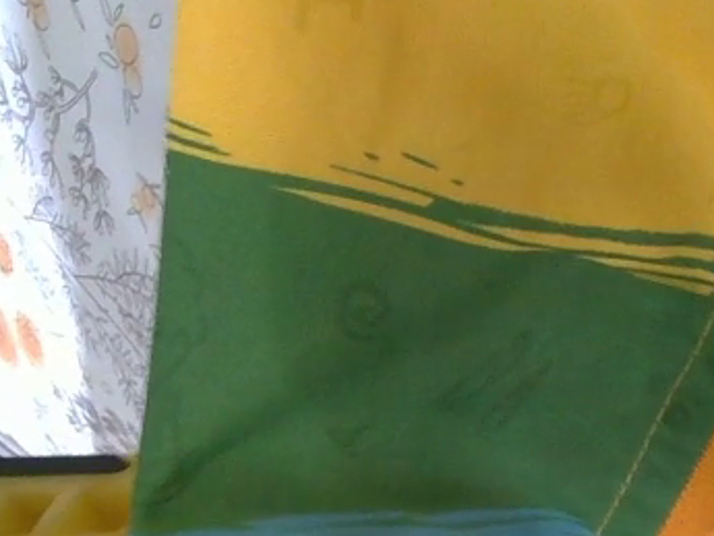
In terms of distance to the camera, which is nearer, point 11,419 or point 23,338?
point 23,338

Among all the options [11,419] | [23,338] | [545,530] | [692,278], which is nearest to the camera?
[692,278]

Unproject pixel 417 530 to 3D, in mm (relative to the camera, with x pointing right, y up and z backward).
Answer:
(9, -39, -116)

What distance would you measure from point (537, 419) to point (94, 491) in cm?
6.9

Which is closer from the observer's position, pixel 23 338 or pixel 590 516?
pixel 590 516

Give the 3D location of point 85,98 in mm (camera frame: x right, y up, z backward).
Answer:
(-83, 52, -270)

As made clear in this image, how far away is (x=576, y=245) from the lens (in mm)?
101

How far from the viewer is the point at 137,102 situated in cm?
24.5

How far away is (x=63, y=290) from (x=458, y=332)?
0.832 feet

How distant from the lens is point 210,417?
0.356 feet

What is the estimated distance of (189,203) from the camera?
0.102 m

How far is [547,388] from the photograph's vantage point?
11.0cm

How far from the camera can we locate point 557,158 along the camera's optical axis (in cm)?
9.9

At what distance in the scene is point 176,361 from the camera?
0.349ft

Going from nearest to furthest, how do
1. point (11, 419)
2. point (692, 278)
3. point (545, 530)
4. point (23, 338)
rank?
point (692, 278)
point (545, 530)
point (23, 338)
point (11, 419)

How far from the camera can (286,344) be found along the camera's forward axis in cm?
10.6

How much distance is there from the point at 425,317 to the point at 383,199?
1.7cm

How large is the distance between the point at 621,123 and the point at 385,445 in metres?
0.054

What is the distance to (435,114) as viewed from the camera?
0.337ft

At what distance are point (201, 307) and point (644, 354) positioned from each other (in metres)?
0.057

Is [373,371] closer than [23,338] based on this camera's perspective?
Yes

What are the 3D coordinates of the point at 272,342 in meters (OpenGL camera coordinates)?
(-0.011, -0.010, -0.106)

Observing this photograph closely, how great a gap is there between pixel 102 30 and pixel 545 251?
0.186 metres
